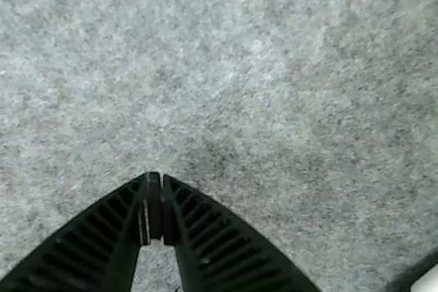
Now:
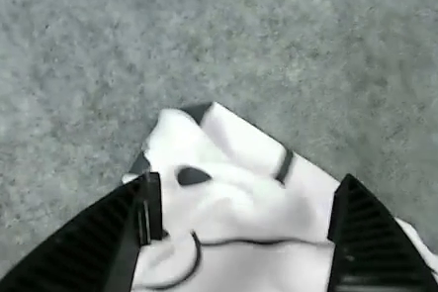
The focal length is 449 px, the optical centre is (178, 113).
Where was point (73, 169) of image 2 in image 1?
[307, 117]
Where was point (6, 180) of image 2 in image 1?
[232, 132]
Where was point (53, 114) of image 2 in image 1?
[288, 55]
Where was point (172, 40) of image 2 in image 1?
out of view
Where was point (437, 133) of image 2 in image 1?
out of view
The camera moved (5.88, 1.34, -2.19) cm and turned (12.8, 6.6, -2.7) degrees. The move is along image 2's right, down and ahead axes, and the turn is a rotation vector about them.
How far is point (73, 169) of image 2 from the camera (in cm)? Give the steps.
Match in image 1: (307, 117)
Lens distortion: small
Without the rotation = (307, 117) rotated by (-12.8, -6.6, 2.7) degrees = (253, 223)
Disparity in x = 253 - 73 = 180 px
Pixels from centre = 253 - 178 = 75 px
Depth = (focal length * move right - pixels from centre * move ahead) / disparity = (449 * 5.88 - 75 * (-2.19)) / 180 = (2640.12 - (-164.25)) / 180 = 2804.37 / 180 = 15.6 cm
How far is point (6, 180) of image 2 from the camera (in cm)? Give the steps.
Match in image 1: (232, 132)
Lens distortion: small
Without the rotation = (232, 132) rotated by (-12.8, -6.6, 2.7) degrees = (177, 236)
Disparity in x = 177 - 6 = 171 px
Pixels from centre = 177 - 178 = -1 px
Depth = (focal length * move right - pixels from centre * move ahead) / disparity = (449 * 5.88 - (-1) * (-2.19)) / 171 = (2640.12 - 2.19) / 171 = 2637.93 / 171 = 15.4 cm
